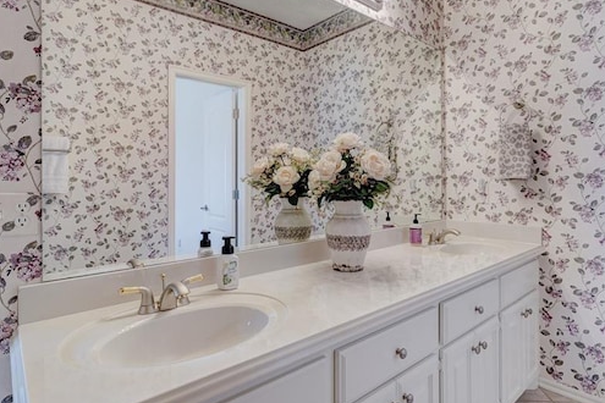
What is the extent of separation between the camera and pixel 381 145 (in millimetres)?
2090

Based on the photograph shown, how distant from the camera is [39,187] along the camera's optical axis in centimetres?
100

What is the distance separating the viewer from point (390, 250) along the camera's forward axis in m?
1.96

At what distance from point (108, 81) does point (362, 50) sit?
1.29m

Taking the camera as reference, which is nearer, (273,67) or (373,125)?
(273,67)

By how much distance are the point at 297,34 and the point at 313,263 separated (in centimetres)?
103

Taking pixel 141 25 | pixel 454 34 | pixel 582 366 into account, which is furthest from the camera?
pixel 454 34

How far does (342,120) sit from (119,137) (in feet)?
3.44

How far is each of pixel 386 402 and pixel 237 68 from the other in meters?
1.29

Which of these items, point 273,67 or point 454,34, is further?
point 454,34

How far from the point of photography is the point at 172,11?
1.30 metres

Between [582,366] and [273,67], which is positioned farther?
[582,366]

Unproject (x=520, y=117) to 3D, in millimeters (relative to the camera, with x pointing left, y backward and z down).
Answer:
(-1223, -2077, -471)

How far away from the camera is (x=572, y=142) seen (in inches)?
75.4

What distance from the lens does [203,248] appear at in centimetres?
130

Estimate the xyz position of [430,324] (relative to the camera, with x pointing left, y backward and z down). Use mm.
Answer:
(-428, -1258, 408)

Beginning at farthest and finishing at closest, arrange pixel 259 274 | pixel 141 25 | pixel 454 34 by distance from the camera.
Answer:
pixel 454 34 → pixel 259 274 → pixel 141 25

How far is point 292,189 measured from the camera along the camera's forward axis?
61.3 inches

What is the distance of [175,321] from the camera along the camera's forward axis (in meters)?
1.04

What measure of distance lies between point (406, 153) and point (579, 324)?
50.0 inches

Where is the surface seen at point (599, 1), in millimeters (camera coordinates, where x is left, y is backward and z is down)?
(-1466, -1800, -986)

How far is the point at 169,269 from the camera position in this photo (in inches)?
47.8

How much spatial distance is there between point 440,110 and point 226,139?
5.17 feet
